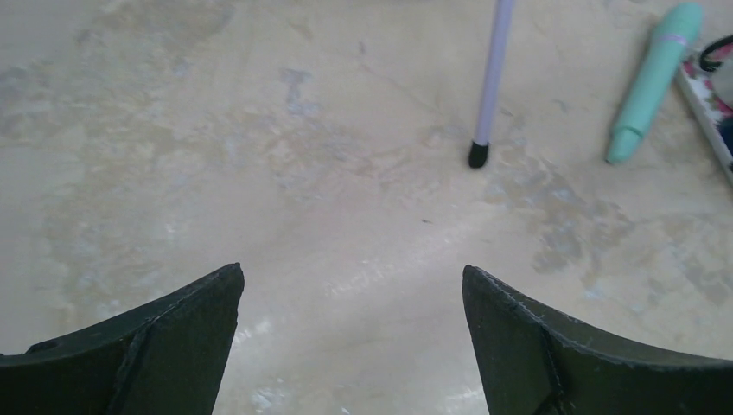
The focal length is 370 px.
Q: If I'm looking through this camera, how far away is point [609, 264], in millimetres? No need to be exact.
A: 373 mm
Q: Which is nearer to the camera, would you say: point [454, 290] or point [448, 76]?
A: Point [454, 290]
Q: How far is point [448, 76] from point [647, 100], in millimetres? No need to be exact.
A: 218 mm
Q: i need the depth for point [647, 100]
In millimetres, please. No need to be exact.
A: 399 mm
